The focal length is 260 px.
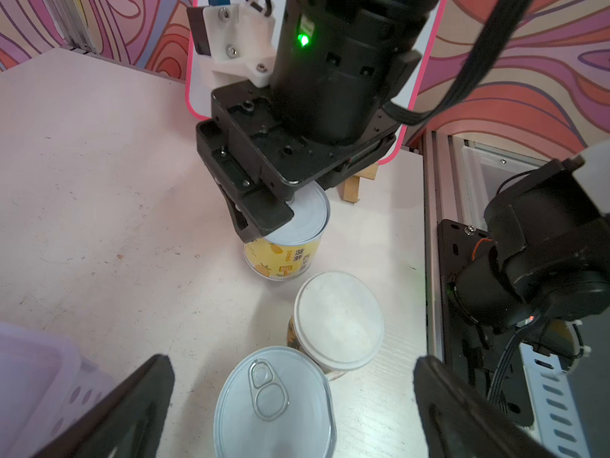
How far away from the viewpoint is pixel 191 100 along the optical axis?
32.2 centimetres

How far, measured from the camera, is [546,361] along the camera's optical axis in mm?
266

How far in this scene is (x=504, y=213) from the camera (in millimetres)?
219

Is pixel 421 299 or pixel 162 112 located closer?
pixel 421 299

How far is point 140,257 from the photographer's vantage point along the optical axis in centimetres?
25.6

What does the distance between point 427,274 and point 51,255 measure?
399 millimetres

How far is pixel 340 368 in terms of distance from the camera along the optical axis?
16.7cm

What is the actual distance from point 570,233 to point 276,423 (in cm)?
22.3

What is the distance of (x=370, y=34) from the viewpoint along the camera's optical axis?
0.10 metres

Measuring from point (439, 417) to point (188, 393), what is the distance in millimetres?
191

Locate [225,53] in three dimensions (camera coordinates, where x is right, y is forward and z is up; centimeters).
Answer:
(-4.3, 13.5, 8.9)

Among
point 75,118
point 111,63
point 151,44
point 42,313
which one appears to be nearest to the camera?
point 42,313

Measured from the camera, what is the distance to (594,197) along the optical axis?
179mm

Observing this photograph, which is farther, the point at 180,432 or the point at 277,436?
the point at 180,432

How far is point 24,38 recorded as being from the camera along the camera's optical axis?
0.43 meters

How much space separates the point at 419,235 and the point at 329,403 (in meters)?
0.23

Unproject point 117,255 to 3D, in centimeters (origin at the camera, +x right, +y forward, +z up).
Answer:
(-19.3, 25.4, -2.5)
